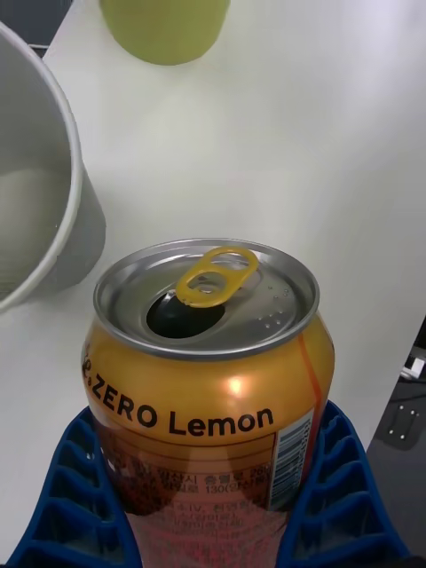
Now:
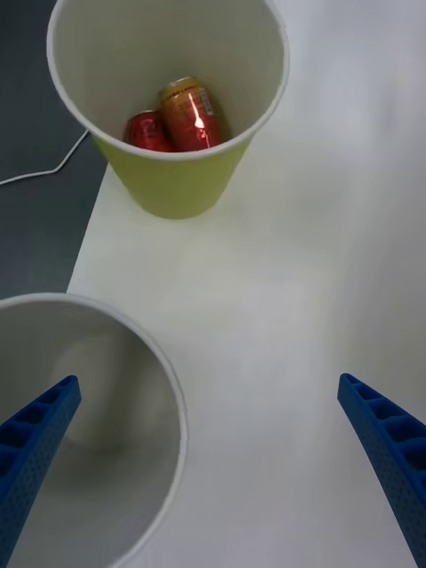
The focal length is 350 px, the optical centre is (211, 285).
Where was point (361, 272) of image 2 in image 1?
[345, 170]
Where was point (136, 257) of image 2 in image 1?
[97, 94]
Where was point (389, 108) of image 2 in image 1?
out of view
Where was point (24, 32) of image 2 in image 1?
out of view
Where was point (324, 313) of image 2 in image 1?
[294, 205]
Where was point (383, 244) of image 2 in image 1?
[377, 147]
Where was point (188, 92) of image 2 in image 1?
out of view
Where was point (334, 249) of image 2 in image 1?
[321, 139]
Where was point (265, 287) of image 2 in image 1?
[236, 162]
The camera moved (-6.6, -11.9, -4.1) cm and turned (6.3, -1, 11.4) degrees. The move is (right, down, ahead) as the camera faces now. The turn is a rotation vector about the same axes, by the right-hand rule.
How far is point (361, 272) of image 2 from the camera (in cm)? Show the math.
Match in image 1: (345, 170)
Lens distortion: small
With the camera's turn undone = (345, 170) rotated by (-6.3, 1, -11.4) degrees = (326, 187)
Disparity in y = 187 - 272 = -85 px
Pixels from centre = 187 - 285 = -98 px
Depth = (focal length · move down - pixels from centre · move ahead) / disparity = (350 · (-11.9) - (-98) · (-4.1)) / (-85) = (-4165 - 401.8) / (-85) = -4566.8 / (-85) = 53.7 cm
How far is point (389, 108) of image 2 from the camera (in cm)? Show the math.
Match in image 1: out of view, so can't triangulate
Estimated depth ≈ 57.4 cm
